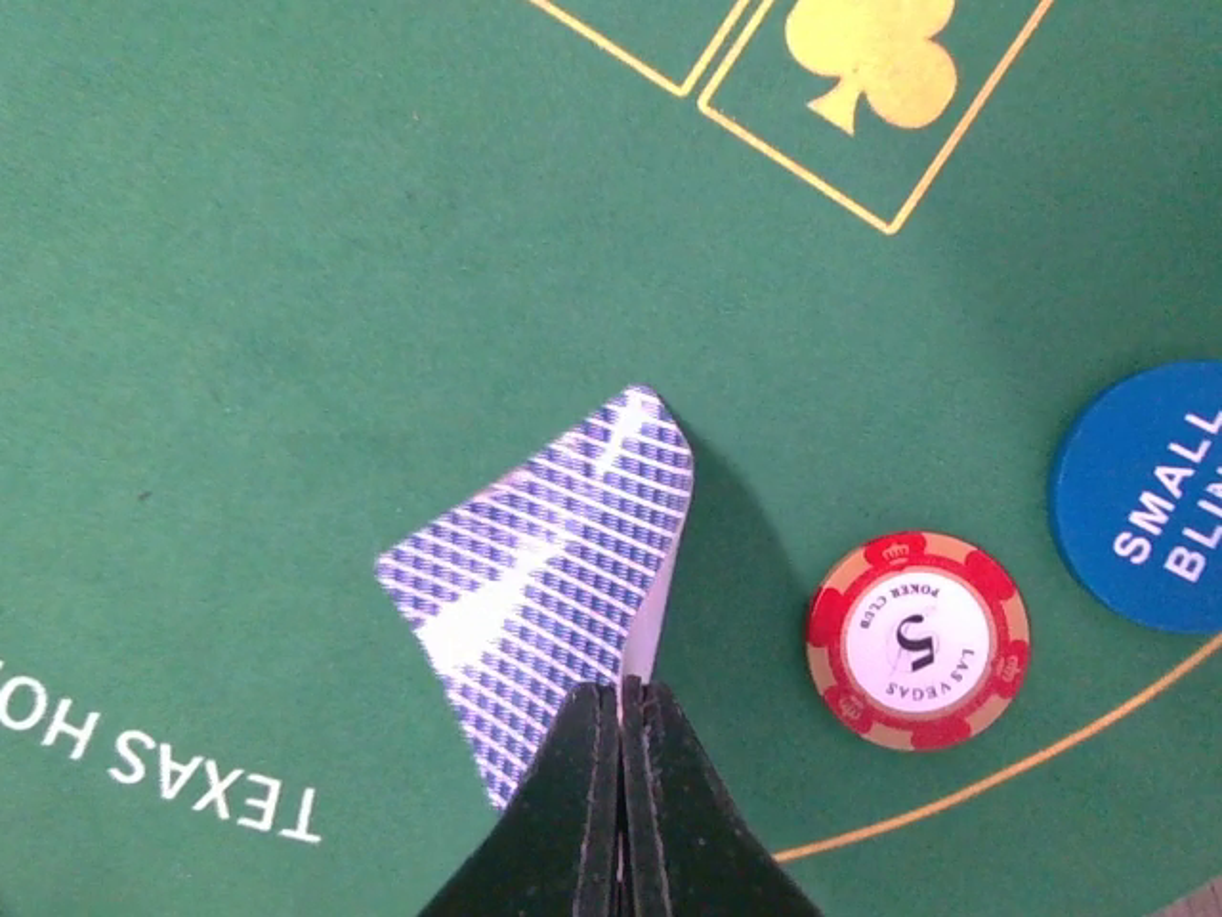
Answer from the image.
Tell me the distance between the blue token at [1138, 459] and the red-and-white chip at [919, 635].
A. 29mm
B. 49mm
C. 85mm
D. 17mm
B. 49mm
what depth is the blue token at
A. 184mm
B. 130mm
B. 130mm
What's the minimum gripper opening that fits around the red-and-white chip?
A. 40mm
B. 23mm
A. 40mm
